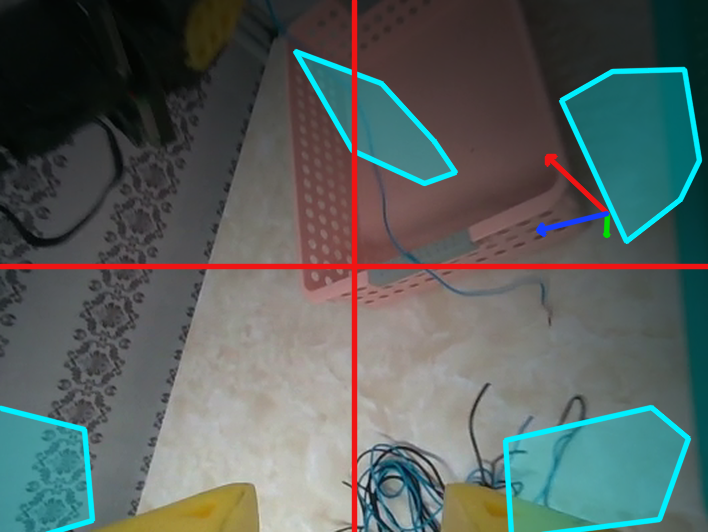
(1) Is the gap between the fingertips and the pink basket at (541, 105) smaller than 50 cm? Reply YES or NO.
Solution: YES
